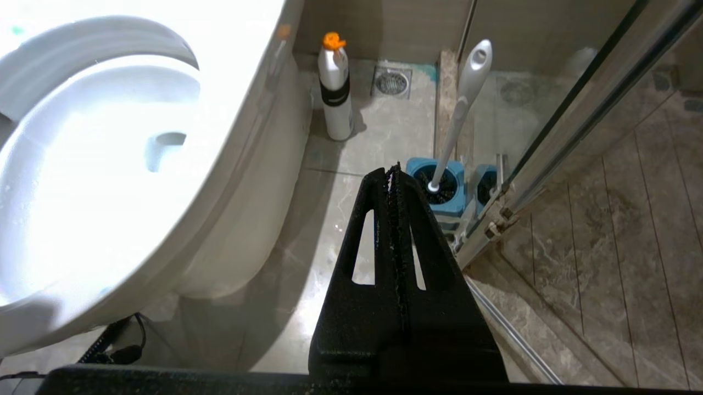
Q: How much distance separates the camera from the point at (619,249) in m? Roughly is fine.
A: It's roughly 0.68 metres from the lens.
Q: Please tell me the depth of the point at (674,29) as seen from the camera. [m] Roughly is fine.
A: The depth is 0.18 metres.
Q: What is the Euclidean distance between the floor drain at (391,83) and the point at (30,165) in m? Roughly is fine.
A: 0.73 metres or so.
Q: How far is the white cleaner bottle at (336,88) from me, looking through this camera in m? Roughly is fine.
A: Approximately 0.68 metres.
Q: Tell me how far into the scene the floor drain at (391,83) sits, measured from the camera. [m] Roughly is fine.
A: 0.90 metres from the camera.
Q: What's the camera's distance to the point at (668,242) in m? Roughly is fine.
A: About 0.70 metres from the camera.
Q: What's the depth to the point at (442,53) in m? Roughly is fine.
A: Close to 0.88 metres.
